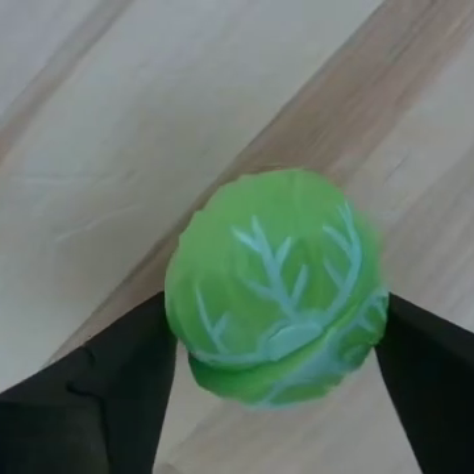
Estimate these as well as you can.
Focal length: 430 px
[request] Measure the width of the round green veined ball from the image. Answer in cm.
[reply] 4.4
